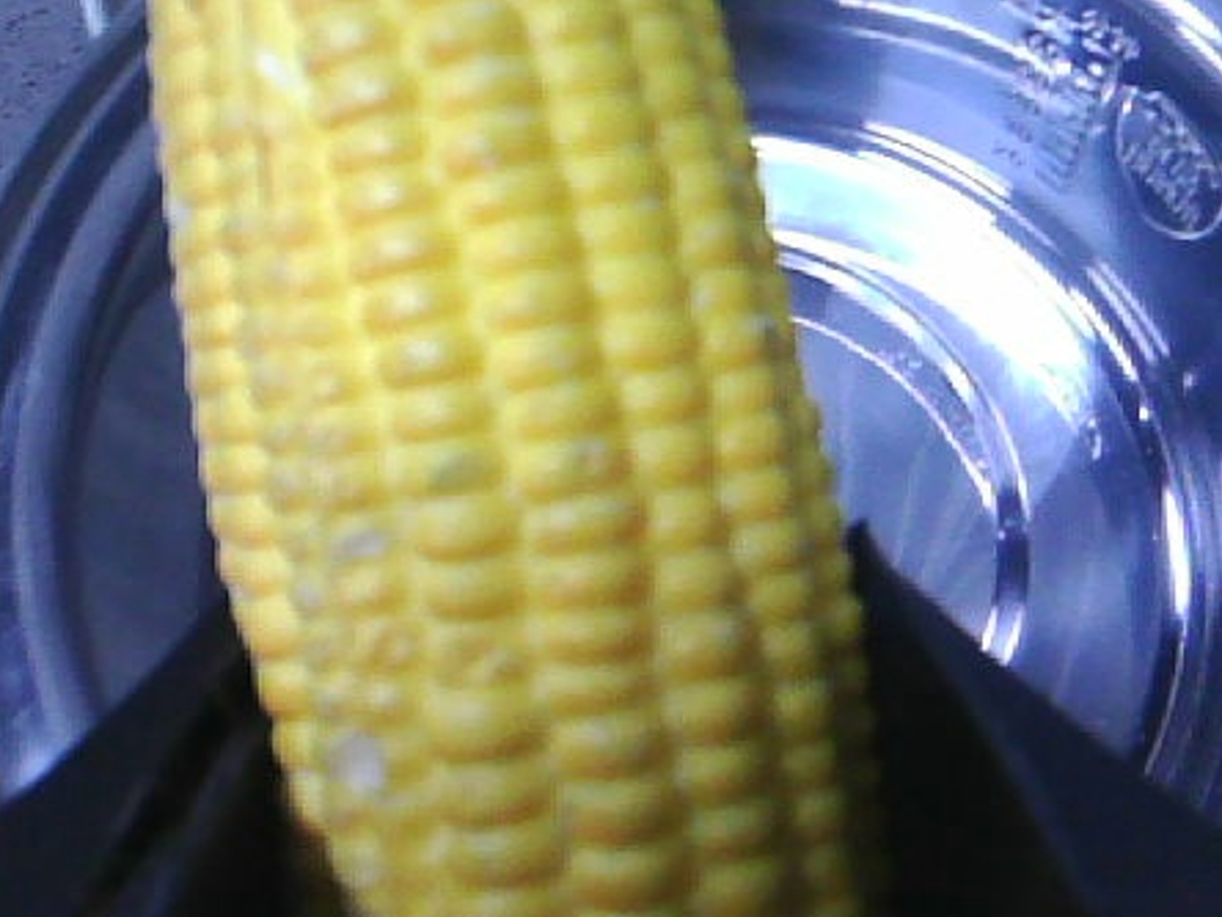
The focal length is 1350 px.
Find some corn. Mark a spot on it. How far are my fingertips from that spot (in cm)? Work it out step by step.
Where the fingertips would meet: at (576, 681), depth ~ 11.7 cm
Corn: at (516, 477), depth ~ 9.0 cm
Ahead = object depth - fingertip depth = 9.0 - 11.7 = -2.7 cm
Right of the fingertips ~ -0.5 cm
Down from the fingertips ~ -2.1 cm
Distance = sqrt(ahead**2 + right**2 + down**2) = sqrt((-2.7)**2 + (-0.5)**2 + (-2.1)**2) = 3.5 cm
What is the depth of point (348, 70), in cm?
9.3
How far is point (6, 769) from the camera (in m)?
0.187
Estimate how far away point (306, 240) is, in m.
0.093
